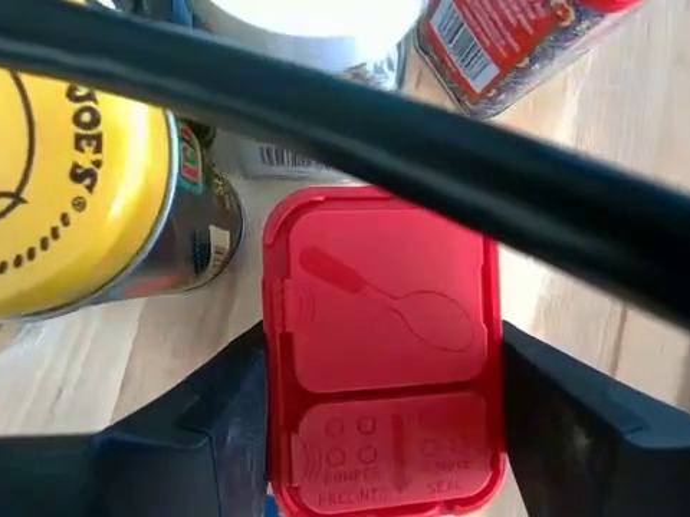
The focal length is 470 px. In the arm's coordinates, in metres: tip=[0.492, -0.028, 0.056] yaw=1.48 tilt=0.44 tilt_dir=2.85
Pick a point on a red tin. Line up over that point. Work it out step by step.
Red tin: pixel (383, 302)
Going straight down, the gripper lands at: (385, 340)
Offset right in the image ≈ -0.006 m
Offset up in the image ≈ 0.010 m
Image right, in the arm's axes = (cos(yaw), sin(yaw)) = (cos(1.48), sin(1.48)) = (0.091, 0.996)
Image up, in the arm's axes = (-sin(yaw), cos(yaw)) = (-0.996, 0.091)
Move = offset right × image right + offset up × image up = -0.006 × (0.091, 0.996) + 0.010 × (-0.996, 0.091) = (-0.011, -0.005) m
Target = tip + move = (0.492, -0.028) + (-0.011, -0.005) = (0.481, -0.033) m
Length of the move = √((-0.011)² + (-0.005)²) = 0.012 m
Already lined up (within 0.02 m)? 0.012 < 0.02, so yes
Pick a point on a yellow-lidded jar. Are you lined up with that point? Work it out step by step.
Yellow-lidded jar: pixel (7, 173)
Going straight down, the gripper lands at: (385, 340)
Offset right in the image ≈ -0.056 m
Offset up in the image ≈ 0.025 m
Image right, in the arm's axes = (cos(yaw), sin(yaw)) = (cos(1.48), sin(1.48)) = (0.091, 0.996)
Image up, in the arm's axes = (-sin(yaw), cos(yaw)) = (-0.996, 0.091)
Move = offset right × image right + offset up × image up = -0.056 × (0.091, 0.996) + 0.025 × (-0.996, 0.091) = (-0.030, -0.054) m
Target = tip + move = (0.492, -0.028) + (-0.030, -0.054) = (0.462, -0.082) m
Length of the move = √((-0.030)² + (-0.054)²) = 0.062 m
Lined up (within 0.02 m)? 0.062 ≥ 0.02, so no
